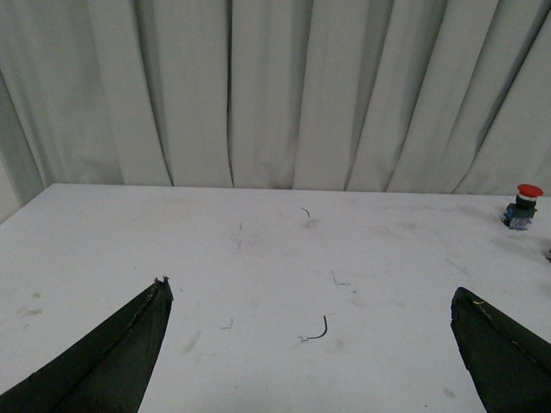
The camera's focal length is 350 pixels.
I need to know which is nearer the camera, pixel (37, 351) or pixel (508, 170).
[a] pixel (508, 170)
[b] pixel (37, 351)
[b] pixel (37, 351)
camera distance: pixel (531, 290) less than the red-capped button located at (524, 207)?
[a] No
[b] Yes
[b] Yes
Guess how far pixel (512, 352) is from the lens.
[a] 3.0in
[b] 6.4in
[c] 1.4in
[a] 3.0in
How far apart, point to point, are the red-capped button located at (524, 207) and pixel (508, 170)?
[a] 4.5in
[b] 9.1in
[a] 4.5in
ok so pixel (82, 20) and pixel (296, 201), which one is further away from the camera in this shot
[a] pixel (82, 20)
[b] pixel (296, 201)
[b] pixel (296, 201)
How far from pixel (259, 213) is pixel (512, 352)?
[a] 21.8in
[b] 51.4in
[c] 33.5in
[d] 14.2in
[a] 21.8in
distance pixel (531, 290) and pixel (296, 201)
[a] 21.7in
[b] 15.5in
[b] 15.5in
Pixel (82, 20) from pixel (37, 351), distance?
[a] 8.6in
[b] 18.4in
[b] 18.4in
